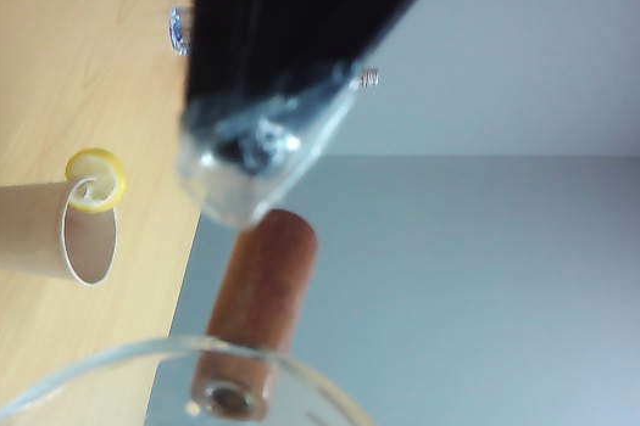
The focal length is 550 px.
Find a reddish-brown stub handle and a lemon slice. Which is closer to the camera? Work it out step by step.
Reddish-brown stub handle: at (259, 301), depth ≈ 10.4 cm
Lemon slice: at (96, 196), depth ≈ 37.4 cm
Comparison: 10.4 < 37.4
Closer: reddish-brown stub handle
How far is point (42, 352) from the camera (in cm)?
48.7
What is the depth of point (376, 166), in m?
2.53
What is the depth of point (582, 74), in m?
2.00
